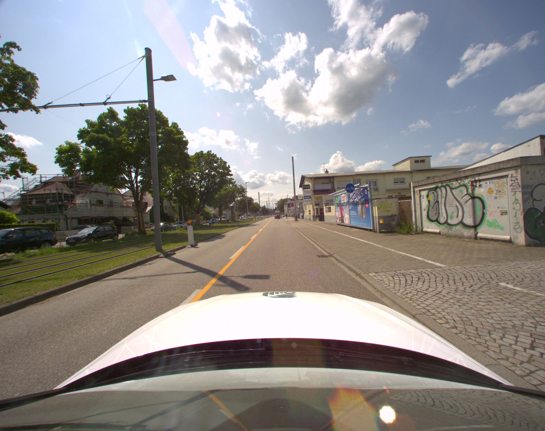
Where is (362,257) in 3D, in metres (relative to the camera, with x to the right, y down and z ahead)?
(2.76, 1.36, 6.56)

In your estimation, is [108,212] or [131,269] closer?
[131,269]

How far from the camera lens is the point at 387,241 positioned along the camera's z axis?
8.94 metres

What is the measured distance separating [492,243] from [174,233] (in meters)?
26.3

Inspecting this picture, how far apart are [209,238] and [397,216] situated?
12929 millimetres

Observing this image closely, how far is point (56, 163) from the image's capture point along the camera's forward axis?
17.7 m

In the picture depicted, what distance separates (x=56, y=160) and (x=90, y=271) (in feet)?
59.6

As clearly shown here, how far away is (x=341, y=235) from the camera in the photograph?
12147mm

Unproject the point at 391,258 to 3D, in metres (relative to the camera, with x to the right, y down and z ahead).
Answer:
(3.44, 1.31, 6.10)

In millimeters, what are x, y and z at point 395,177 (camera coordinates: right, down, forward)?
(20534, -6279, 35077)

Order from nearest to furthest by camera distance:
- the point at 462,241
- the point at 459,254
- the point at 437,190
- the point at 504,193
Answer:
the point at 459,254 → the point at 504,193 → the point at 462,241 → the point at 437,190

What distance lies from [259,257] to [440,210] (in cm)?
832

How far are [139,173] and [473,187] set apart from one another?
97.0ft

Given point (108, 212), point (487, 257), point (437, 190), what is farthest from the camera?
point (108, 212)

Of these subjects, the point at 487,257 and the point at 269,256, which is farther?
the point at 269,256

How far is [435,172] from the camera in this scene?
35091mm

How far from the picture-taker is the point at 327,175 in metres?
34.5

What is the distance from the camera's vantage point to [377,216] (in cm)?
1227

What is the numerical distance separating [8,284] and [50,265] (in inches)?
113

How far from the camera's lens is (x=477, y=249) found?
6.14 metres

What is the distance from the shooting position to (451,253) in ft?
19.6

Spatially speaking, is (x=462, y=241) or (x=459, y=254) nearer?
(x=459, y=254)

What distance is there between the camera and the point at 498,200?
6851 mm
